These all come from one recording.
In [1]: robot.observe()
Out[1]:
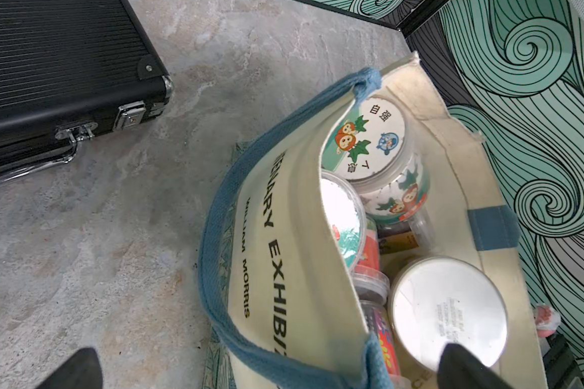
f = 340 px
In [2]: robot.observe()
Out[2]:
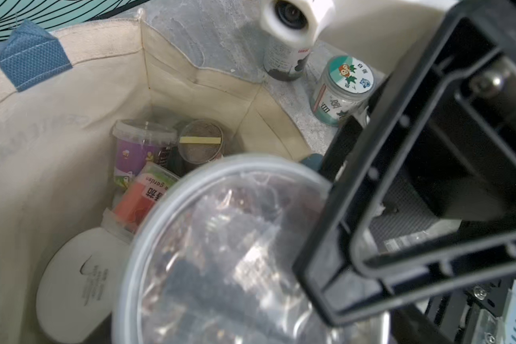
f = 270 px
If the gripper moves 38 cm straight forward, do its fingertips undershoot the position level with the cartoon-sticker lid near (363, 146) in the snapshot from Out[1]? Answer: No.
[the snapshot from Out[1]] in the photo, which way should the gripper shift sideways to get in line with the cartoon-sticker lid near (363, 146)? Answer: Right.
